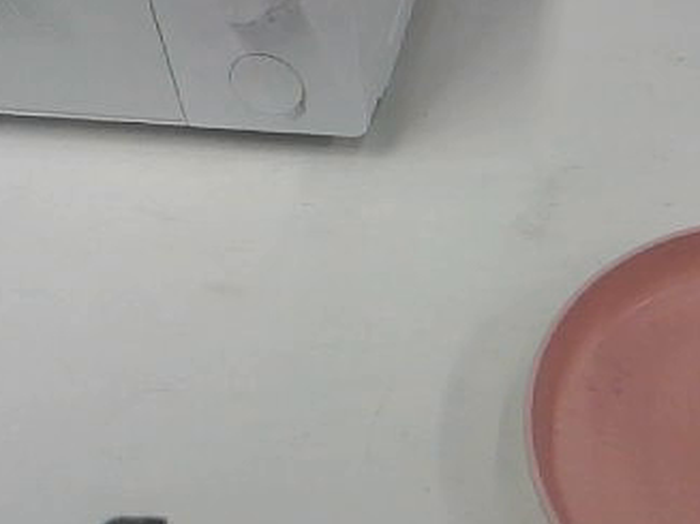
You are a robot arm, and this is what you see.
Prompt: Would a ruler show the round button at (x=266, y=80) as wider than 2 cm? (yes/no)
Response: Yes

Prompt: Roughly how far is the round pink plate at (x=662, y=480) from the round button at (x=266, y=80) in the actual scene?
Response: ~26.5 cm

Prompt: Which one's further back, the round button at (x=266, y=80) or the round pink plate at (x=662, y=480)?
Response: The round button

